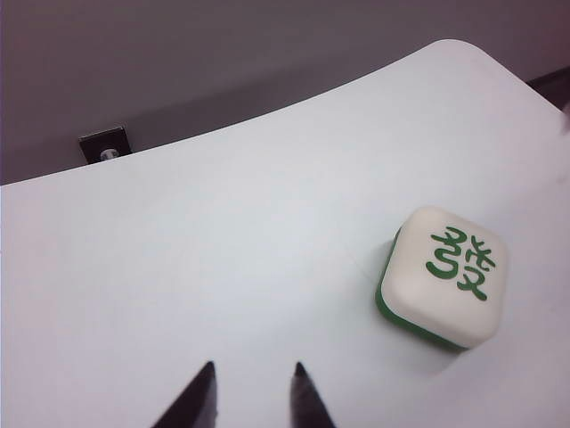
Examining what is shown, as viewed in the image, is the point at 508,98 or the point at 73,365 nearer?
the point at 73,365

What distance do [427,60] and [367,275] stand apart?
0.356m

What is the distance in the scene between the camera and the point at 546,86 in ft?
4.170

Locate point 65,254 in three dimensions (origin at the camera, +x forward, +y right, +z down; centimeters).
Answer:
(34.8, -19.4, 3.4)

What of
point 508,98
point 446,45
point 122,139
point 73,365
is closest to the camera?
point 73,365

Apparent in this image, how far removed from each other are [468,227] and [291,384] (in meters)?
0.184

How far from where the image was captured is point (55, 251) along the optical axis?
13.69 inches

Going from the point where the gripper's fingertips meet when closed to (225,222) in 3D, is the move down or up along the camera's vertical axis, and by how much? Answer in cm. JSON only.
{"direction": "up", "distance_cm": 3.1}

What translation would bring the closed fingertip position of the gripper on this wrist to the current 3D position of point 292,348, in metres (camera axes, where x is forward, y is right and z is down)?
(0.225, 0.009, 0.067)

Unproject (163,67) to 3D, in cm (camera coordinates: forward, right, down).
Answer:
(74.7, -23.8, -27.2)

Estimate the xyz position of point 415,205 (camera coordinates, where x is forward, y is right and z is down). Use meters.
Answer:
(0.415, 0.126, -0.010)

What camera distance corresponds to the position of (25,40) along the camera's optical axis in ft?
1.974

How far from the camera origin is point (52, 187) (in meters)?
0.384

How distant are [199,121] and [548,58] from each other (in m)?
1.051

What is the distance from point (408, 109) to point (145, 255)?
35.0 centimetres

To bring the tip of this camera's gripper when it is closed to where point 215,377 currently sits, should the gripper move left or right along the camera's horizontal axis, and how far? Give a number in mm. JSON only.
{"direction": "left", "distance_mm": 48}

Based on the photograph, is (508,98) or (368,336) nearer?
(368,336)

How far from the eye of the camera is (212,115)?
2.931 ft

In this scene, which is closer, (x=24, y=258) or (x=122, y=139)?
(x=24, y=258)

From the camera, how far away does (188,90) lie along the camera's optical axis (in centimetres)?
81.3

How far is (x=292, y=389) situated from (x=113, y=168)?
10.63 inches

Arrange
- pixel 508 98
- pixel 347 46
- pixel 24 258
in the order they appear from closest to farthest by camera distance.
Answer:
pixel 24 258 → pixel 508 98 → pixel 347 46

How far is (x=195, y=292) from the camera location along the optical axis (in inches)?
13.35

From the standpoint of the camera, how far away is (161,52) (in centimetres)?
72.3

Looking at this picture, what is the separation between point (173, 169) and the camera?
1.346 ft

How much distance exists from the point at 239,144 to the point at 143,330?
0.215 meters

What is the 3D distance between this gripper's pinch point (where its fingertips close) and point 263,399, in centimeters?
22.4
